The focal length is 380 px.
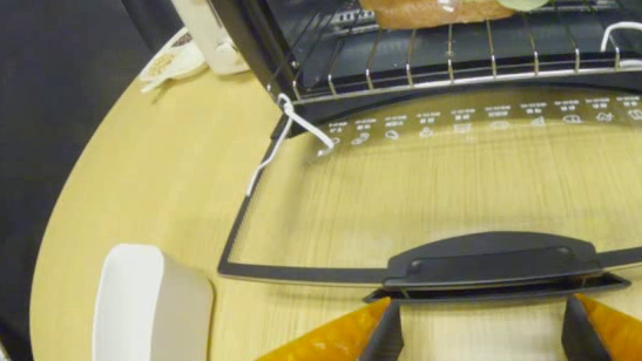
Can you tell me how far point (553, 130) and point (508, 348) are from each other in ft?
0.482

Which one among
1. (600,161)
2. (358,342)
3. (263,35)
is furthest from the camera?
(263,35)

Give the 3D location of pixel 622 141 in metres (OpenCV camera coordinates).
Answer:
(0.169, -0.026, 0.169)

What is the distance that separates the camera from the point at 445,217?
0.190 m

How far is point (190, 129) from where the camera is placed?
0.346 m

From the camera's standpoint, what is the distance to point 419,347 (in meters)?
0.156

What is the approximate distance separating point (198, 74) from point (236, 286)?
30.4 cm

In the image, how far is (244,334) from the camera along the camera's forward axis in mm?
196

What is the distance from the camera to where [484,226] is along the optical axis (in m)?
0.176

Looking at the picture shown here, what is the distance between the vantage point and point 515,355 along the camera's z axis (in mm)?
134

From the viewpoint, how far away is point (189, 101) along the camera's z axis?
0.385 metres

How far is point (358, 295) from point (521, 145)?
0.133 m

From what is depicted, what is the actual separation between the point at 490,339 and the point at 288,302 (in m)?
0.104

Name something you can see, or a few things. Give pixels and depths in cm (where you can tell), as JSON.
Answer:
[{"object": "wire rack", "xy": [475, 53]}, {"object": "white plate", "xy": [147, 322]}, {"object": "door handle", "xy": [493, 264]}, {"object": "white appliance", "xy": [194, 12], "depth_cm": 29.9}]

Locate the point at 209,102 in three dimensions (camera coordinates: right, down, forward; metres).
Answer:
(-0.115, -0.082, 0.363)

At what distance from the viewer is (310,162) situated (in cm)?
25.3

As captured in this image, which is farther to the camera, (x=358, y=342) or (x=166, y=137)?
(x=166, y=137)

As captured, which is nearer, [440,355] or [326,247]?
[440,355]
